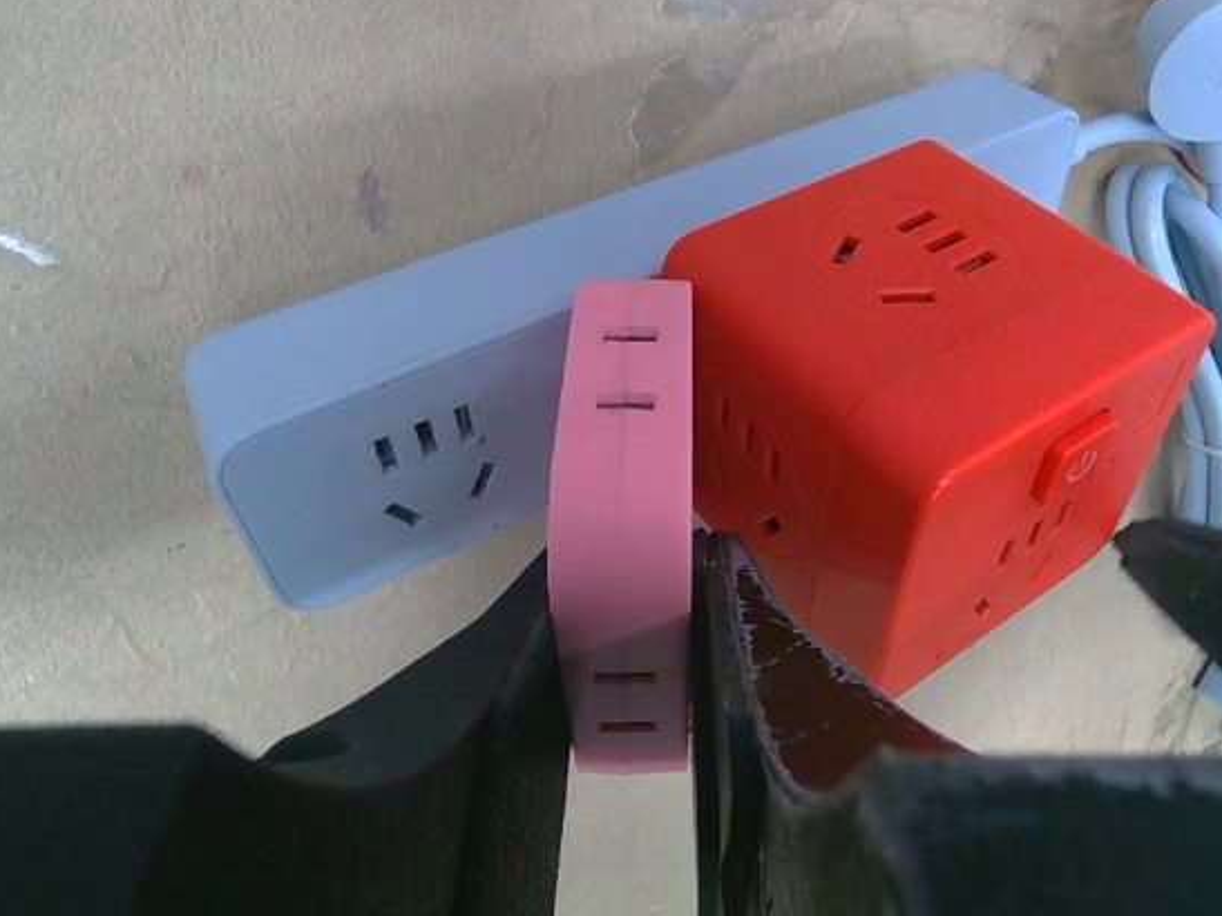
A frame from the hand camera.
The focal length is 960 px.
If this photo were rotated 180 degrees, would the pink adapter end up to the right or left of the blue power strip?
left
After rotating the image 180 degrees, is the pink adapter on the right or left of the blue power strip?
left
